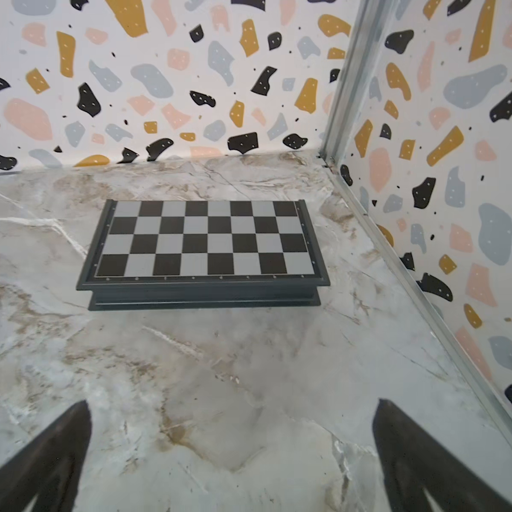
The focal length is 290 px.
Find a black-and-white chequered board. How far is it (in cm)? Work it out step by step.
Position in the image: (235, 244)
Edges: (88, 254), (320, 254)
Size in pixels = 320 - 88 = 232 px
True size ≈ 24.3 cm
Depth = focal length * true size / size in pixels = 290 * 24.3 / 232 = 30.4 cm
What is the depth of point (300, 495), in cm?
21.2
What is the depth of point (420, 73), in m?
0.368
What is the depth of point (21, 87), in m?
0.398
